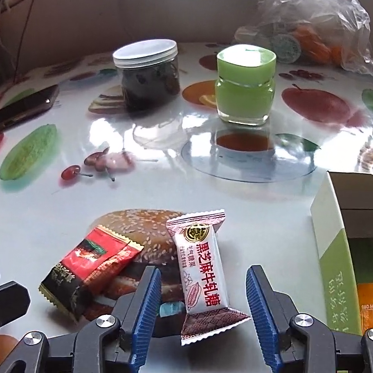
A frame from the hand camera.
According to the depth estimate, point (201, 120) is 233 millimetres from the camera.
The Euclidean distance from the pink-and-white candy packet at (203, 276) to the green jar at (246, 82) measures 154 millimetres.
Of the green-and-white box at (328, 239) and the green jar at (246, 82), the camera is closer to the green-and-white box.
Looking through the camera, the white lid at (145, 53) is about 227 millimetres away.
